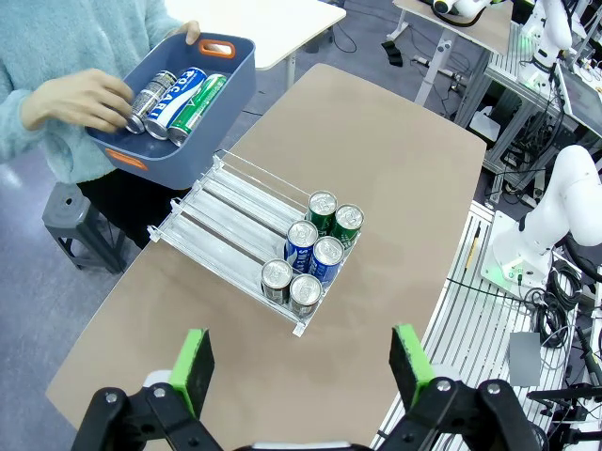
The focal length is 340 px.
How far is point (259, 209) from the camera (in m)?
0.732
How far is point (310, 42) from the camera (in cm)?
258.7
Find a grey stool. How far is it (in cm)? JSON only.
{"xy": [70, 216], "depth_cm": 119.7}
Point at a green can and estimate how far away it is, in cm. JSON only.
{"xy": [189, 117], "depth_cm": 49.3}
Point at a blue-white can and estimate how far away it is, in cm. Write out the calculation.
Pixel: (302, 235)
Endpoints: (286, 241), (312, 248)
Size in pixels = sqrt((312 - 286)**2 + (248 - 241)**2) = 27 px
Physical size ~ 4.5 cm
Depth = focal length * physical size / size in pixels = 340 * 4.5 / 27 = 56.7 cm
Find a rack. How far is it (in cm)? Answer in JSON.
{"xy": [230, 225], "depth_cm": 71.2}
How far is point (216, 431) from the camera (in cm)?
52.4
